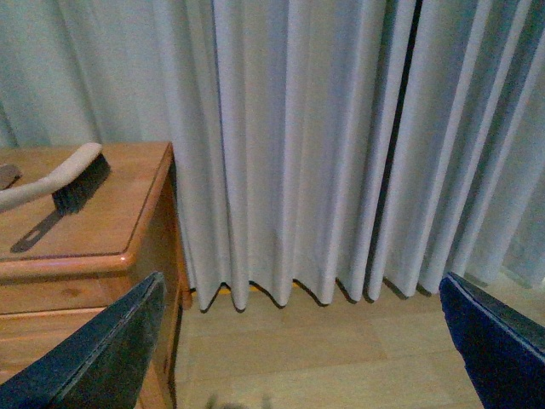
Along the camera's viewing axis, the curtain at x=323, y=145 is 31.3 in out.
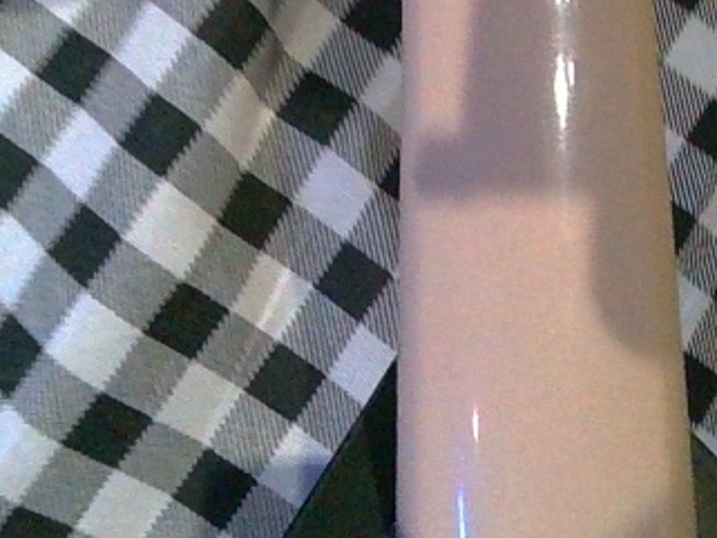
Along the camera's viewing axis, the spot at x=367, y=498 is 3.2 in out.
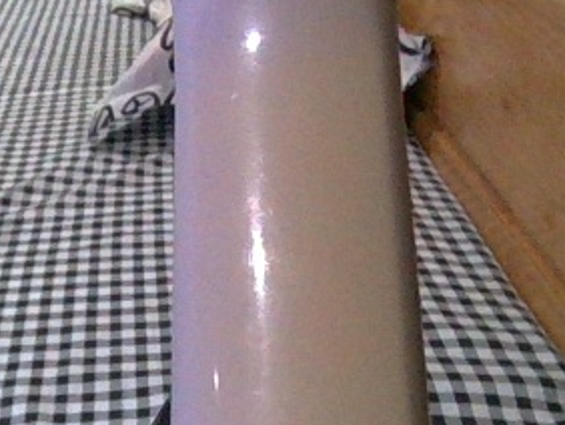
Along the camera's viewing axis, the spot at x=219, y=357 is 2.9 in out.
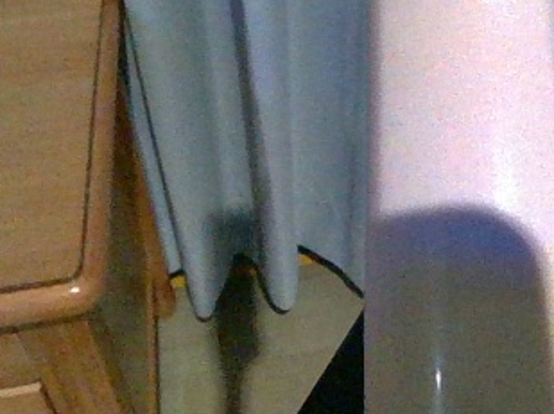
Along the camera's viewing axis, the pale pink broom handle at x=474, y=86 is 3.0 in out.
